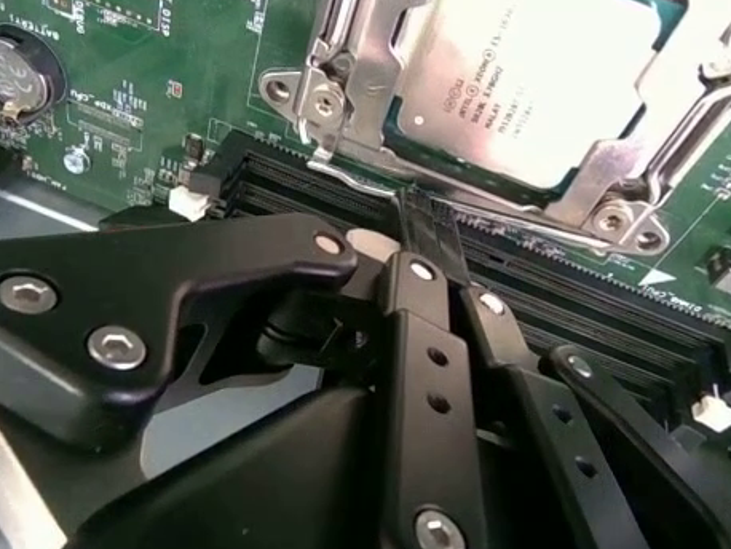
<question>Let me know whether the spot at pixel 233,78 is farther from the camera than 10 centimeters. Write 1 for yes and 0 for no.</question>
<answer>1</answer>
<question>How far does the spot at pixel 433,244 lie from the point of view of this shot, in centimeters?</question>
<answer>Its depth is about 13.7 centimeters.</answer>
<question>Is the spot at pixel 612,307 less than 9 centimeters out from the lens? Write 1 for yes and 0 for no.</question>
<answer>0</answer>
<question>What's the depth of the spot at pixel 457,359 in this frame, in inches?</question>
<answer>3.8 inches.</answer>
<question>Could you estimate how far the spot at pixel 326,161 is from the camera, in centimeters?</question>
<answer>I'd estimate 15.4 centimeters.</answer>
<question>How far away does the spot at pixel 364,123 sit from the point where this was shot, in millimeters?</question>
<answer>The spot at pixel 364,123 sits about 139 millimeters away.</answer>
